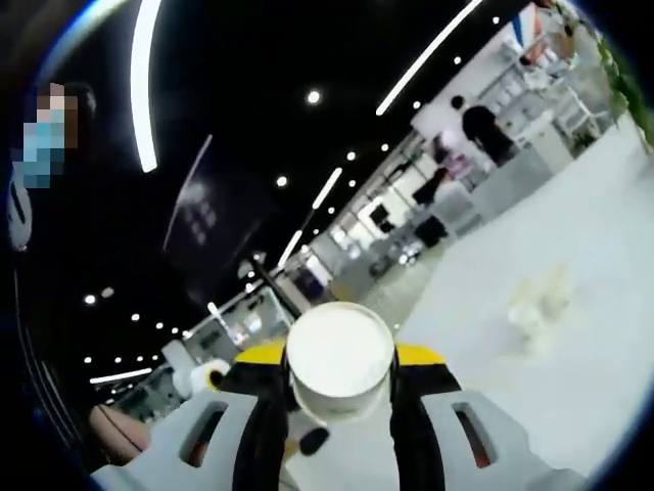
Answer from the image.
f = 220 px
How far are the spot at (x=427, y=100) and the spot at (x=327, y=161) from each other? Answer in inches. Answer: 112.6
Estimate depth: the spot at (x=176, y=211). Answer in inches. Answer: 26.1
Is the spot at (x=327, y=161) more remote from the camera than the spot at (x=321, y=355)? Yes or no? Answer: Yes.
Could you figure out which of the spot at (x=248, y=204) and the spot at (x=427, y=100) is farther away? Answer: spot at (x=427, y=100)
